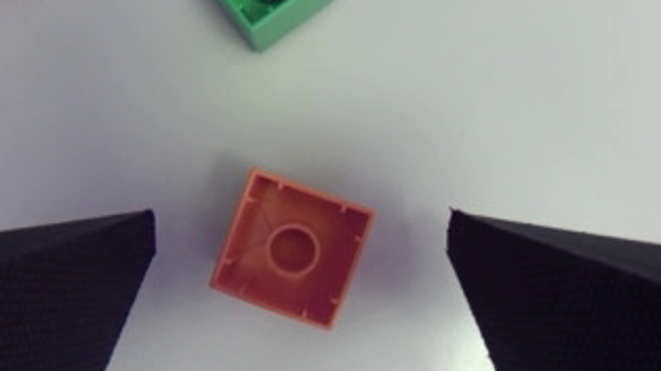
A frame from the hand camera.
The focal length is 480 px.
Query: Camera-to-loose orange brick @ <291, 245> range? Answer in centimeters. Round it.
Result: 12 cm
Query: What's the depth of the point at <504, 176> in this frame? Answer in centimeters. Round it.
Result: 14 cm
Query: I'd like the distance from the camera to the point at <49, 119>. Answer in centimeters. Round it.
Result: 14 cm
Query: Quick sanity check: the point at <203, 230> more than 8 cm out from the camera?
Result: Yes
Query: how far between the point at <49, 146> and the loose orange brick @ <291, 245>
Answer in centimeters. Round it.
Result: 9 cm
